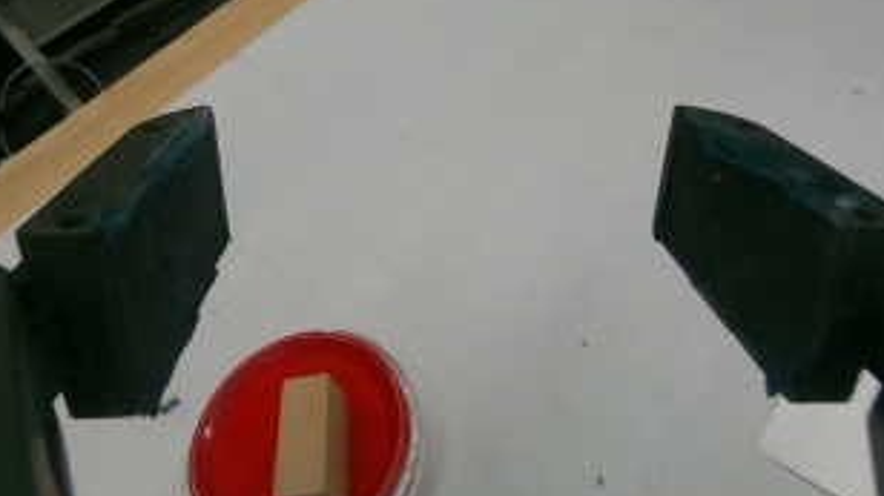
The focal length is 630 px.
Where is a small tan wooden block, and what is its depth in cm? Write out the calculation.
Location: (311, 451)
Edges: (279, 444), (345, 444)
Span in the image = 345 - 279 = 66 px
Real span ≈ 2.0 cm
Depth = focal length · real span / span in the image = 630 · 2.0 / 66 = 19.1 cm
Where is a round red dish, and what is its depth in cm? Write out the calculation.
Location: (231, 463)
Edges: (196, 431), (417, 431)
Span in the image = 417 - 196 = 221 px
Real span ≈ 7.7 cm
Depth = focal length · real span / span in the image = 630 · 7.7 / 221 = 22.0 cm
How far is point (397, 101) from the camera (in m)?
0.328
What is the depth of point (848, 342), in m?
0.077
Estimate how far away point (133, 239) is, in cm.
7.8
